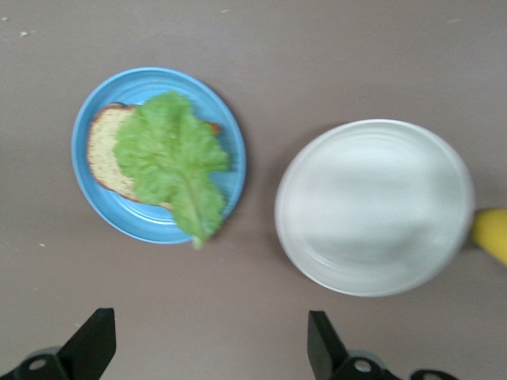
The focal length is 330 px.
> Which border of the frame, left or right, lies nearest the lettuce?
Left.
> Sweeping your eyes across this photo in one direction, from which side, right or left, should you start so that the yellow bottle near x=488, y=230 is seen before the lettuce?
Right.
